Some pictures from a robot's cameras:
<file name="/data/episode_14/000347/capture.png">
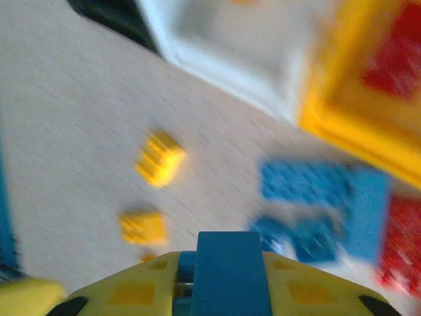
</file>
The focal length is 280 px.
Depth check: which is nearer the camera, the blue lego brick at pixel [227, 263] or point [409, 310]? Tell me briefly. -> Looks like the blue lego brick at pixel [227, 263].
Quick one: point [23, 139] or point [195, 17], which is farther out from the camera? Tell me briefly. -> Looks like point [23, 139].
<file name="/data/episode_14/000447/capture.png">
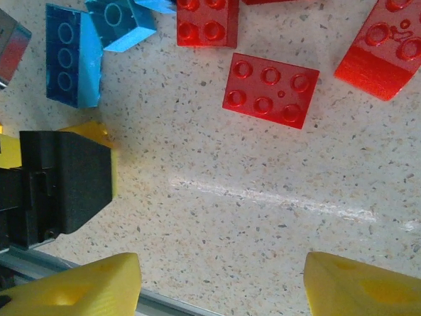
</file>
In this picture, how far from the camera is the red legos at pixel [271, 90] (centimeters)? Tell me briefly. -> Approximately 15.1 centimetres.
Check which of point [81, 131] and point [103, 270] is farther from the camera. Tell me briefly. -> Point [81, 131] is further.
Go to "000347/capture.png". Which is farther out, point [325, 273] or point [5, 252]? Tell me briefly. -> Point [5, 252] is the farther one.
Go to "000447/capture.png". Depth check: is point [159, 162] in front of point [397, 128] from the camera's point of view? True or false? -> false
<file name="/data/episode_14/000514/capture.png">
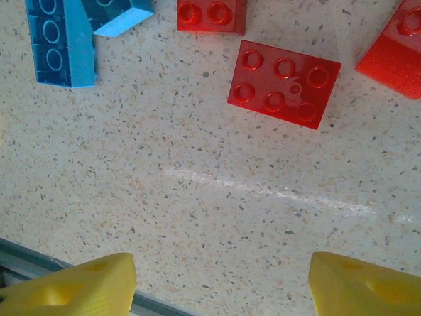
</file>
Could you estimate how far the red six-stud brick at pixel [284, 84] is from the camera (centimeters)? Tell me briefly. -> Roughly 13.1 centimetres.
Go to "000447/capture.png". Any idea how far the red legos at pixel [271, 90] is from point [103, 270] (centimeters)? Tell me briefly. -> About 11.8 centimetres.
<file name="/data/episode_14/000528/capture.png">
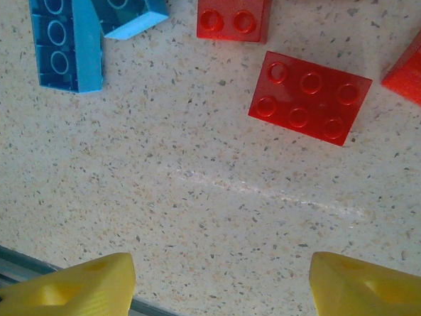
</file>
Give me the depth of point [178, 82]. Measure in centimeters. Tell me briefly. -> Around 16.7 centimetres.
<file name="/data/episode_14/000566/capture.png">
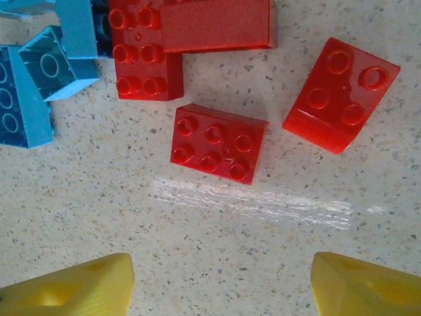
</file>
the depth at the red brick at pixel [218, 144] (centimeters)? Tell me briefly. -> It's roughly 14.4 centimetres from the lens.
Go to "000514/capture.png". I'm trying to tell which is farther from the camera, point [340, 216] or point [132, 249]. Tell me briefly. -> Probably point [132, 249].
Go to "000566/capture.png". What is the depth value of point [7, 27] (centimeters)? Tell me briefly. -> About 19.0 centimetres.
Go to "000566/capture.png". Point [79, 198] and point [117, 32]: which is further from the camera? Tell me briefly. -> My answer is point [79, 198].
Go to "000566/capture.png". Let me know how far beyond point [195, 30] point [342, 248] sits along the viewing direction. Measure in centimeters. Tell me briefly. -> 4.1 centimetres behind.
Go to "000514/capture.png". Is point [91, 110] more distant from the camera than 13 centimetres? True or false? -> true
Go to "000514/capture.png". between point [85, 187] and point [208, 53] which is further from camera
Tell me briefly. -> Point [85, 187] lies farther out.
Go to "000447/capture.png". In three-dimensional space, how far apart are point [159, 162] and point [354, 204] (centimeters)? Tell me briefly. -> approx 13.9 centimetres
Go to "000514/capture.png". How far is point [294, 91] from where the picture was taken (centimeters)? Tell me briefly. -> Depth: 13.0 centimetres.
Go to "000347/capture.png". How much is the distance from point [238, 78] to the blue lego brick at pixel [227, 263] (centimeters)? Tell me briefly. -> Just about 14.3 centimetres.
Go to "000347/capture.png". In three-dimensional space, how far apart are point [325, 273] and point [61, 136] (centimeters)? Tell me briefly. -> Looks like 38.9 centimetres.
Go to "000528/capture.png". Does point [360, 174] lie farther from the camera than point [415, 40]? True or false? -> true
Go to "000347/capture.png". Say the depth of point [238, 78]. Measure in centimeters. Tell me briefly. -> Roughly 19.2 centimetres from the viewpoint.
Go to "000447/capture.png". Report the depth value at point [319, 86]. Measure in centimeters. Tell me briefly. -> Around 15.9 centimetres.
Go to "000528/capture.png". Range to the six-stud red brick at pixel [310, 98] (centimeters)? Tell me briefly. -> Somewhere near 12.5 centimetres.
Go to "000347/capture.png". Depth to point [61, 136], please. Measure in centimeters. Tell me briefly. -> It's 37.8 centimetres away.
